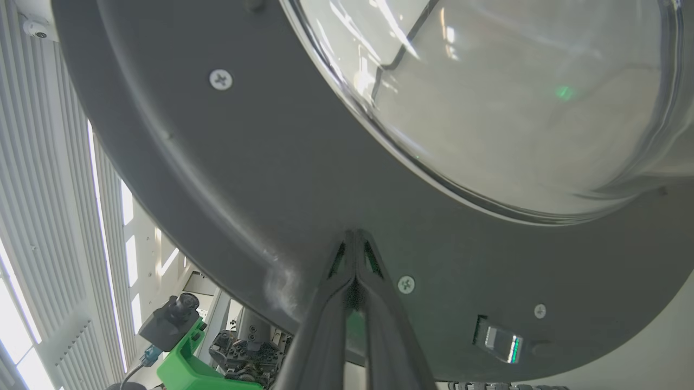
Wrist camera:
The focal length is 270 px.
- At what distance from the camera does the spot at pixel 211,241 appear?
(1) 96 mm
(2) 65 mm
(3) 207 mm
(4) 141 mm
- 1
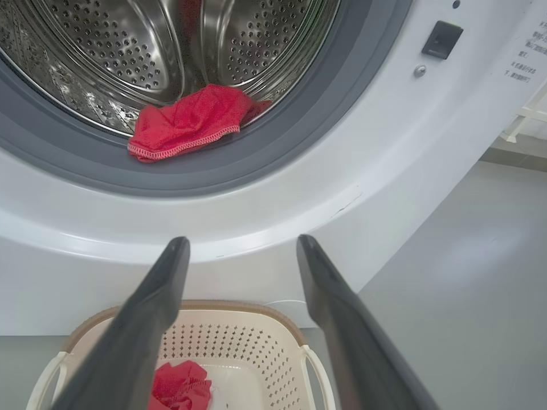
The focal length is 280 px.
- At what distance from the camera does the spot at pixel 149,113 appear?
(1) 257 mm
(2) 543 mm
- 1
